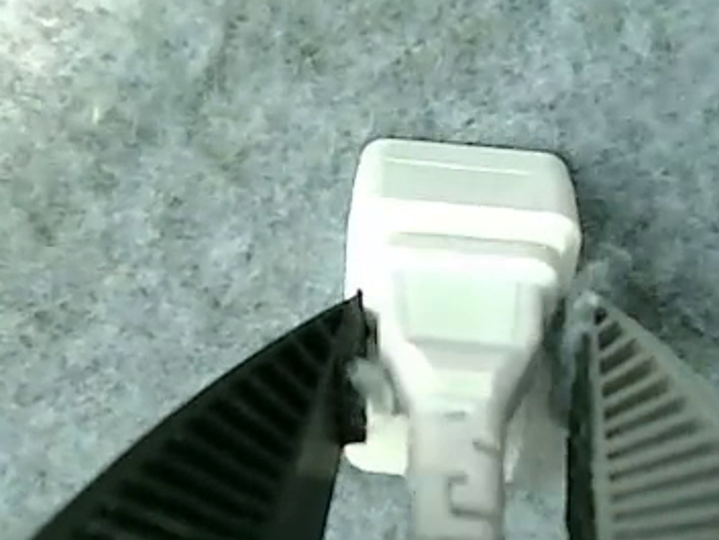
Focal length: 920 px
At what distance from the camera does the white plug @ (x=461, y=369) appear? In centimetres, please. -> It's about 11 centimetres away.
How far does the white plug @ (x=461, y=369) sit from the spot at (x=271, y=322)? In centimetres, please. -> ~4 centimetres
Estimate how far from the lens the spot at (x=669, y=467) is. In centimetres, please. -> Estimated at 9 centimetres.
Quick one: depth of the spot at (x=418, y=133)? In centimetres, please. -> 12 centimetres from the camera.
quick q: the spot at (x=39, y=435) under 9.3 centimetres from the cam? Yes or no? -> No.
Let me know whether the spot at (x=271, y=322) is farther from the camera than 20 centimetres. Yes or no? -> No.
